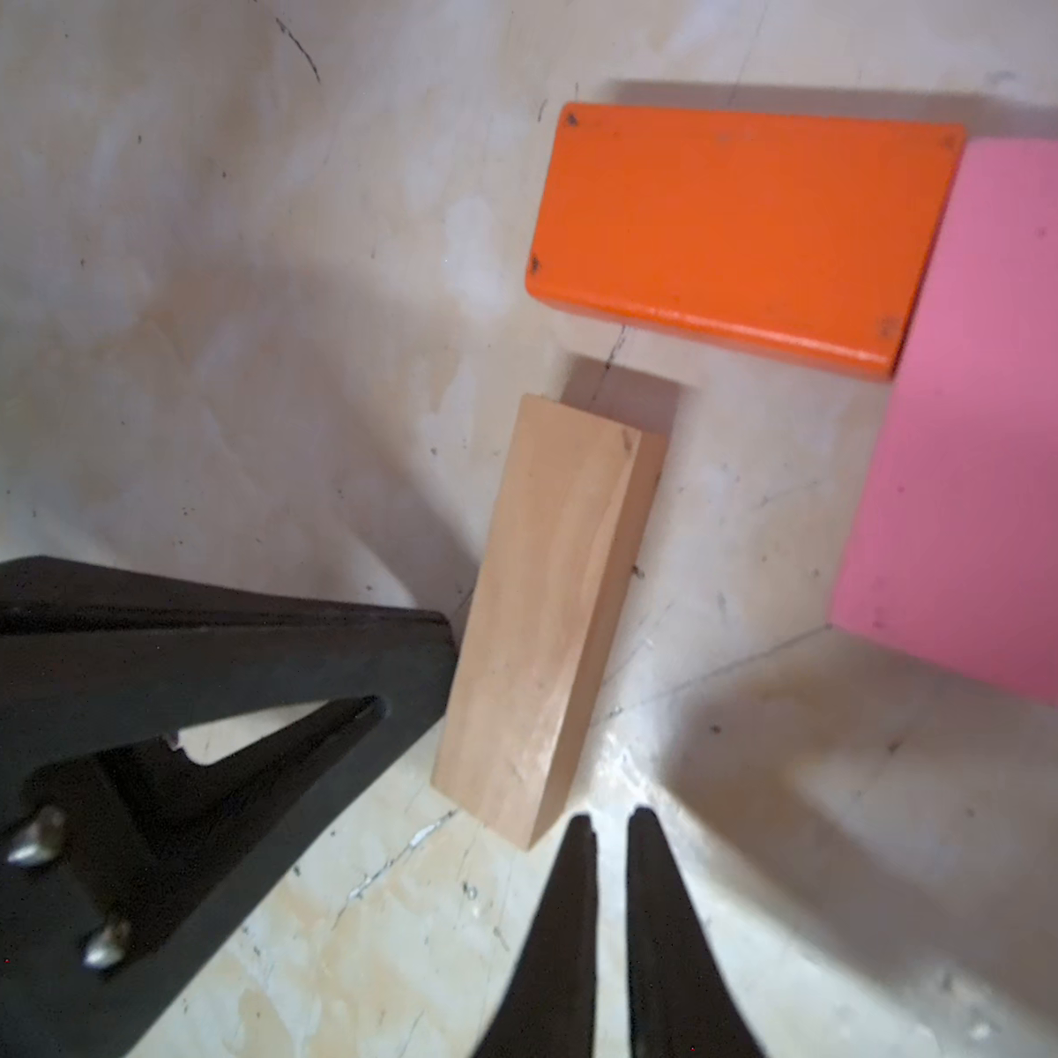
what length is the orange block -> 5.8 centimeters
